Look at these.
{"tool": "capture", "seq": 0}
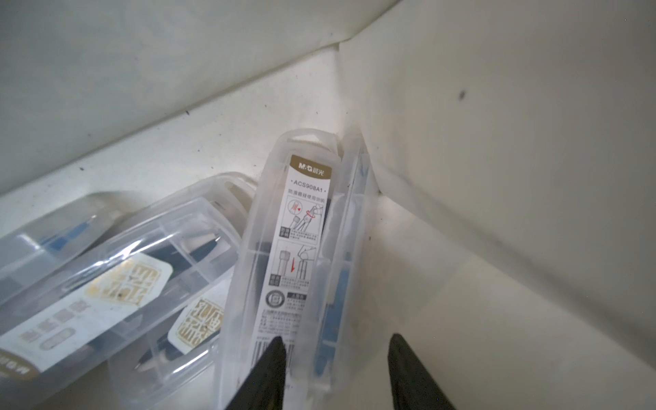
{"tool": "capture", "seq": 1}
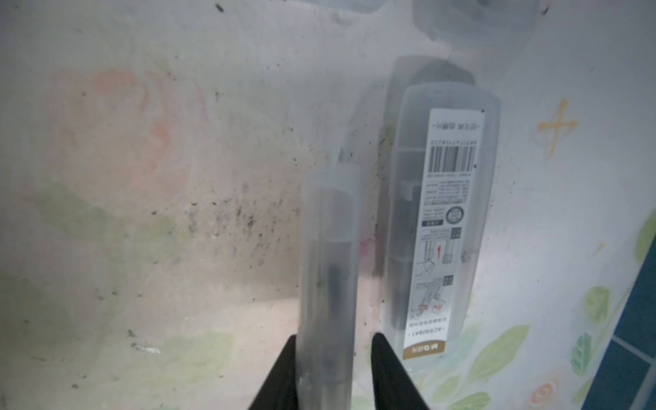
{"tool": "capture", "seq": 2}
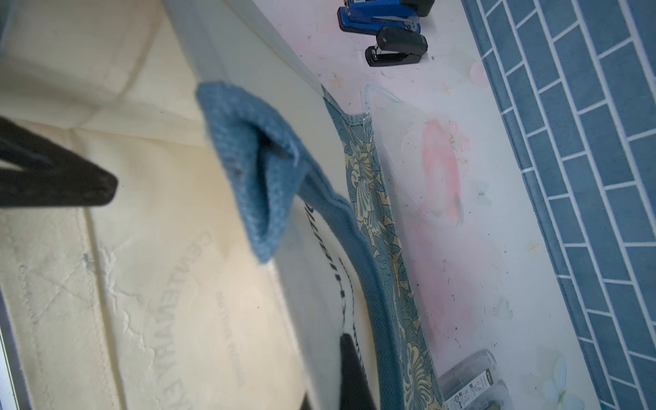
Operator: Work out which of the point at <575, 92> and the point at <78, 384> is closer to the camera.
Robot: point at <78, 384>
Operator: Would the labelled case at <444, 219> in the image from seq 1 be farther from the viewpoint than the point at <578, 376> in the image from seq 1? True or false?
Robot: false
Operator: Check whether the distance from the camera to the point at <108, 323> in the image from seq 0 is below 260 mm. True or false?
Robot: true
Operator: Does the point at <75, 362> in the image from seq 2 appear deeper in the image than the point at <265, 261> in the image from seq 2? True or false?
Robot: true
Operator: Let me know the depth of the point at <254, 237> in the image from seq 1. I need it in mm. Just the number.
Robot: 102
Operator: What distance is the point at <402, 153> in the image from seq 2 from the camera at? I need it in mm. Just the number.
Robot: 398
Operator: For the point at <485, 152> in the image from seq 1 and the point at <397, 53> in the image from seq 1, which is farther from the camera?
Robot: point at <485, 152> in the image from seq 1
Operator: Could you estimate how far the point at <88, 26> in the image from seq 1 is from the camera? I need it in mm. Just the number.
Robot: 73
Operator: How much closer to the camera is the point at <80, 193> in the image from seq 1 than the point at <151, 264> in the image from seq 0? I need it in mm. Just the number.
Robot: 33
